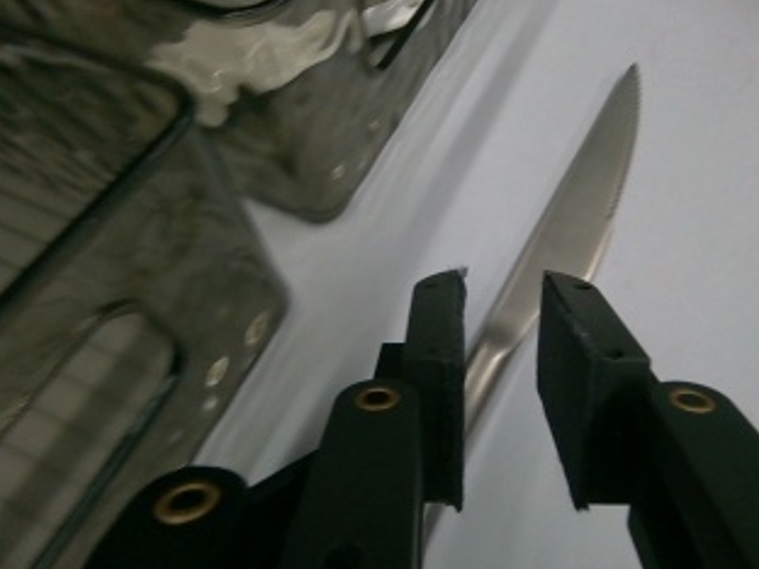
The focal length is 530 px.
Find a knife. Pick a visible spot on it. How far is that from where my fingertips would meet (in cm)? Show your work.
Where the fingertips would meet: at (499, 317), depth ~ 11.4 cm
Knife: at (563, 249), depth ~ 17.0 cm
Ahead = object depth - fingertip depth = 17.0 - 11.4 = 5.6 cm
Right of the fingertips ~ 2.5 cm
Down from the fingertips ~ -1.8 cm
Distance = sqrt(ahead**2 + right**2 + down**2) = sqrt(5.6**2 + 2.5**2 + (-1.8)**2) = 6.4 cm
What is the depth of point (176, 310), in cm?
10.8
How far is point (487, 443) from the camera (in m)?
0.14
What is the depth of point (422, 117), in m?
0.19
